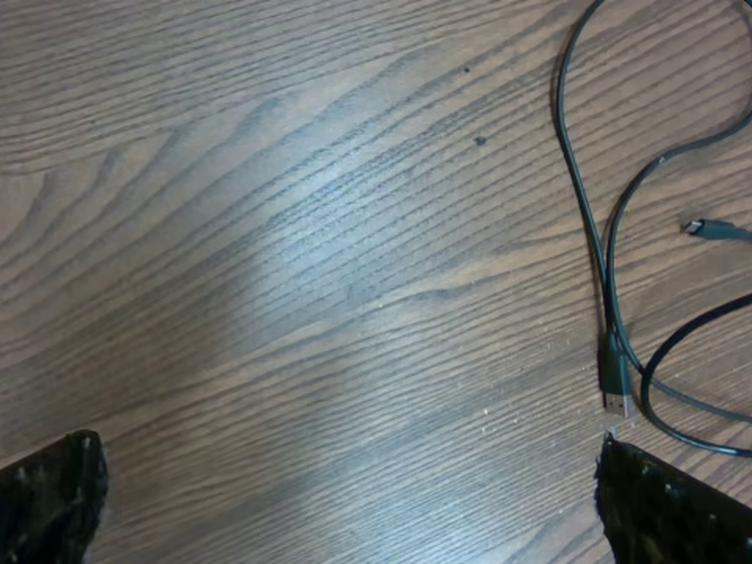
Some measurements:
Query: what's the side-to-side gap from the fingers to the small plug connector at pixel (613, 365)
(A) right by 15 cm (B) left by 15 cm
Result: A
Query: Still short of the small plug connector at pixel (613, 365) after the jaws advance 7 cm straight ahead?
(A) No (B) Yes
Result: B
